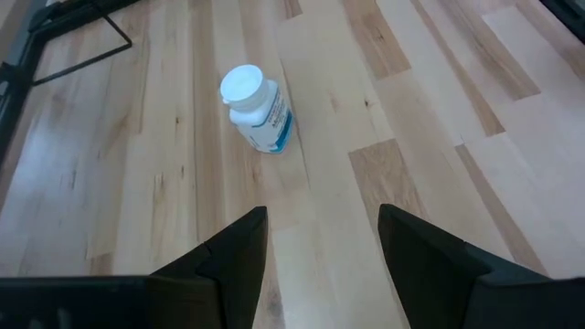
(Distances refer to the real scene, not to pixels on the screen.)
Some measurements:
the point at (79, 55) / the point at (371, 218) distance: 56.9 cm
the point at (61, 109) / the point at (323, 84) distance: 41.3 cm
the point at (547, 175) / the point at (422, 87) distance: 12.9 cm
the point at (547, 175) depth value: 22.8 cm
